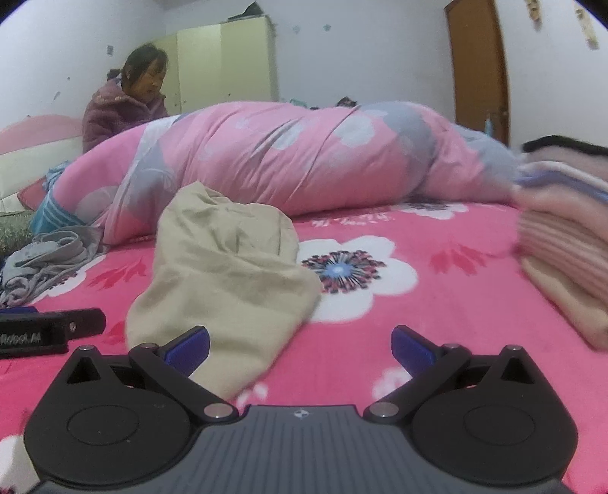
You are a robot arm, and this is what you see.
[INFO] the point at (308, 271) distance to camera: 13.6 in
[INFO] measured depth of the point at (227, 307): 11.1 in
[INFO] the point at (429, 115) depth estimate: 25.1 in
